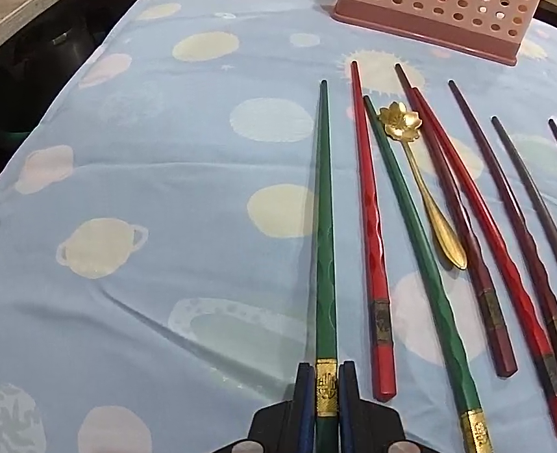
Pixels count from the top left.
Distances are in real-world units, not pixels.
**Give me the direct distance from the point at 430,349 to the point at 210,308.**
91 mm

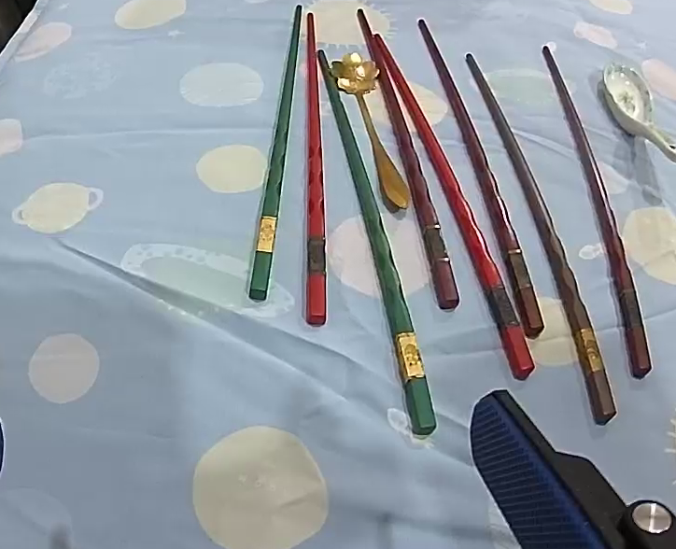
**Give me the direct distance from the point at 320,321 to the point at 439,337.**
48 mm

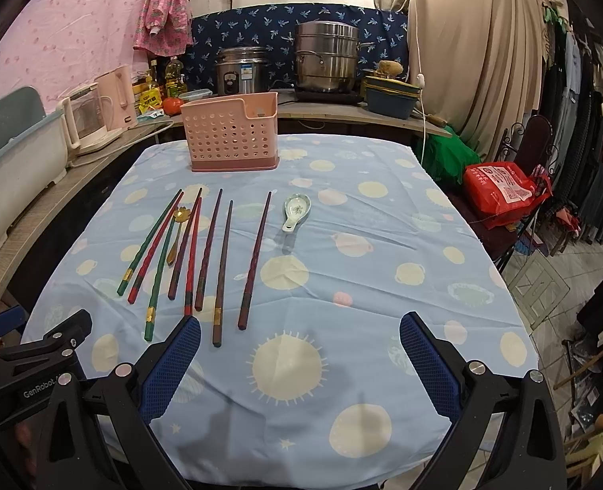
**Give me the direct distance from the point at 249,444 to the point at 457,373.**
166 mm

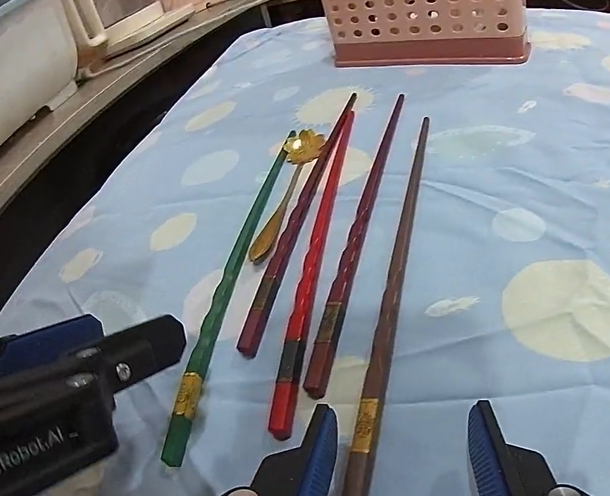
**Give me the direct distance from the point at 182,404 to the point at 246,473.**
43 mm

